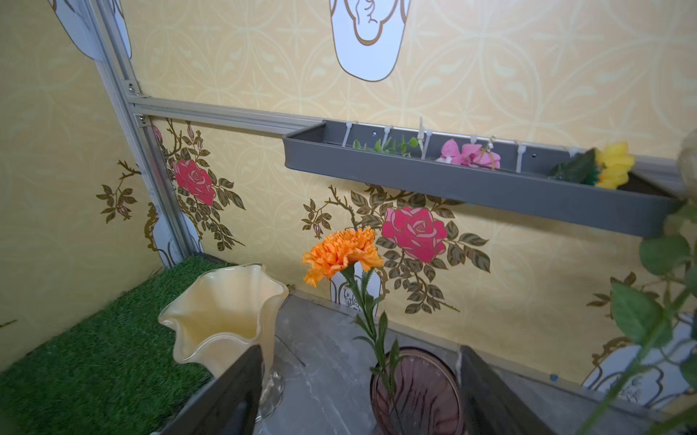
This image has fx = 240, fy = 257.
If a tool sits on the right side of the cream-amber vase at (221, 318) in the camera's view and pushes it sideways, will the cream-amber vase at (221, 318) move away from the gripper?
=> yes
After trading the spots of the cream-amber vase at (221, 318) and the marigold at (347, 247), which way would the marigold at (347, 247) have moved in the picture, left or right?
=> left
